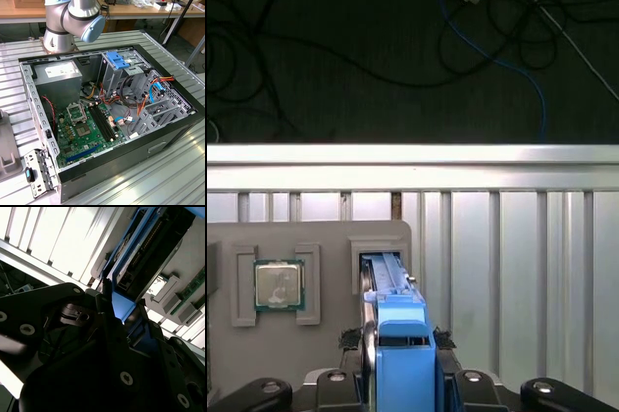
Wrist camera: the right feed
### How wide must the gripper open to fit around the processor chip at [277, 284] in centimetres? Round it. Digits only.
3

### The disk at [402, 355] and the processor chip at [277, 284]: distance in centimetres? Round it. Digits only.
17

